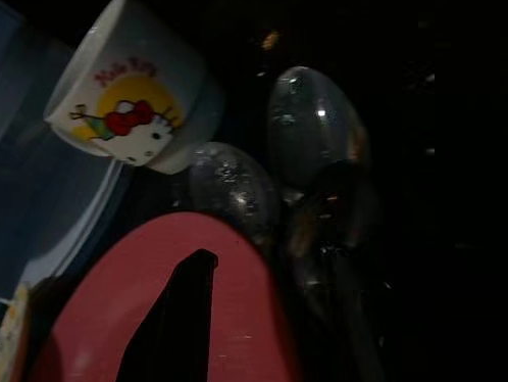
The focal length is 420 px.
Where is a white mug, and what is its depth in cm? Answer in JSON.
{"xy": [133, 85], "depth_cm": 20.9}
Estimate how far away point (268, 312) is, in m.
0.130
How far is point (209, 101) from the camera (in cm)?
23.9
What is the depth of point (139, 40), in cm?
20.9
